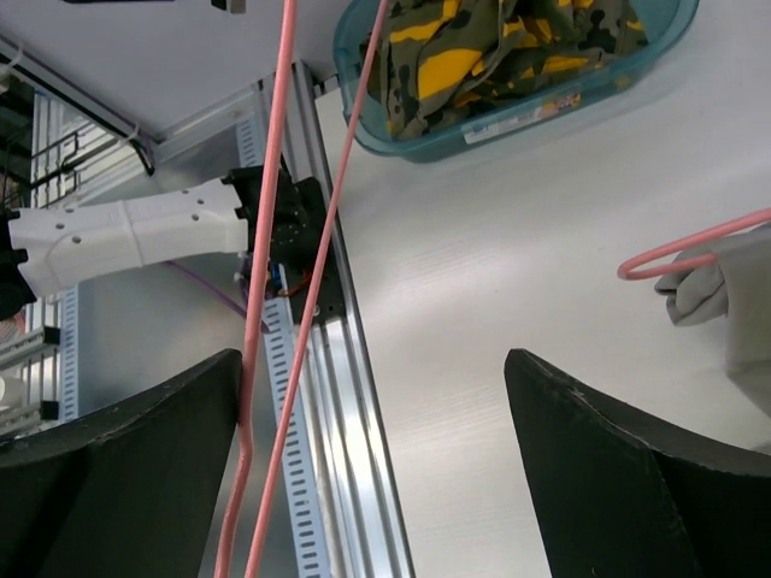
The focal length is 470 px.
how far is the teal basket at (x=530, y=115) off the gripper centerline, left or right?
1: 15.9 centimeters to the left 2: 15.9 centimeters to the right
2

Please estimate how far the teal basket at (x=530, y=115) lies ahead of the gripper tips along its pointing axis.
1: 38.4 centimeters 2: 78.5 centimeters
1

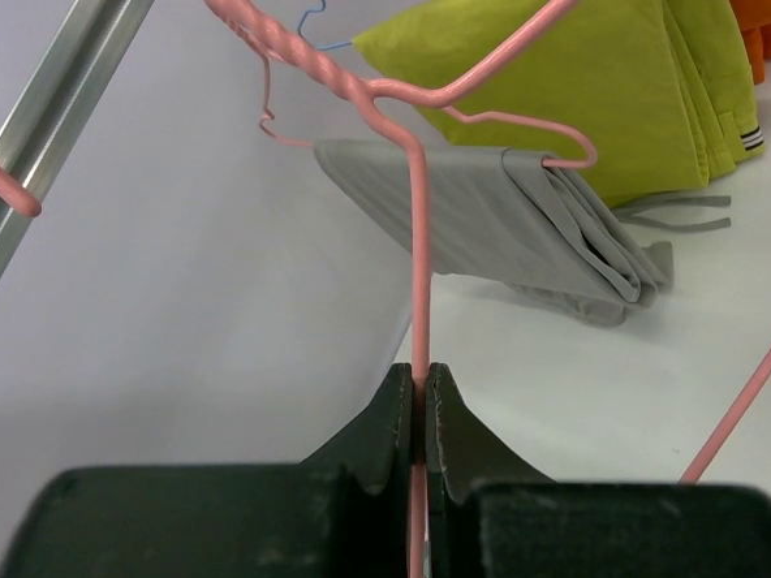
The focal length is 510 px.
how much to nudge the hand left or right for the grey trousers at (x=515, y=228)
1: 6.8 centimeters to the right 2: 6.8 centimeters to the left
1

